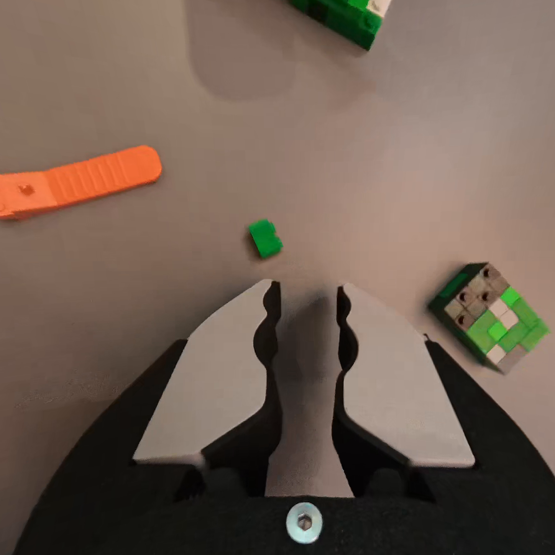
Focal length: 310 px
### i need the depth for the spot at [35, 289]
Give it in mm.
157 mm

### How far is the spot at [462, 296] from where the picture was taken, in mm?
137 mm

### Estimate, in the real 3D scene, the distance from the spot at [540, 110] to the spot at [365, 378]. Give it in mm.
178 mm

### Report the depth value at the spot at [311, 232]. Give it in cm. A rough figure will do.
16 cm

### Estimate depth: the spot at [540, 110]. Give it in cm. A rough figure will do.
16 cm

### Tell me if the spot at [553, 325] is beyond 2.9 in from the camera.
Yes

